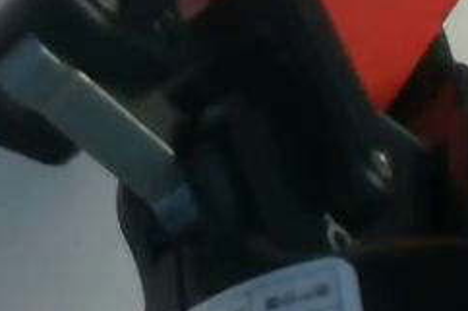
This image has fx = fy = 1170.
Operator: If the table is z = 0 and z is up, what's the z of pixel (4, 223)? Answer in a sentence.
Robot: Relative to the table, the height of pixel (4, 223) is 0.0 in.
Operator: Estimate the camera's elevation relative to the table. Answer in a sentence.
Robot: The lens's height over the table is 12.1 in.
